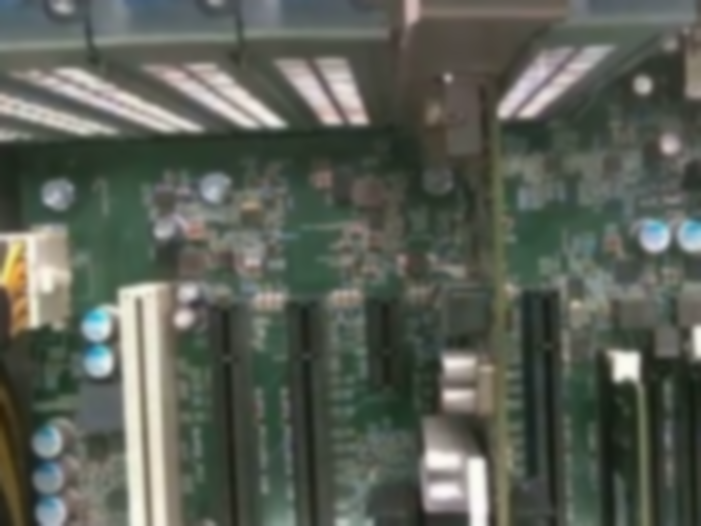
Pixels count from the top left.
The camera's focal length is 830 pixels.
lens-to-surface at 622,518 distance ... 215 mm.
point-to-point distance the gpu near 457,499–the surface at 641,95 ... 124 mm.
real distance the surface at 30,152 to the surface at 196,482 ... 98 mm.
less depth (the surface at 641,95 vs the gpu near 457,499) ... The gpu near 457,499.
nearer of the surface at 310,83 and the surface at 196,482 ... The surface at 310,83.
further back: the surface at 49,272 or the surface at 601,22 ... The surface at 49,272.
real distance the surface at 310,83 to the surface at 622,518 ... 145 mm.
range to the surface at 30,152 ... 225 mm.
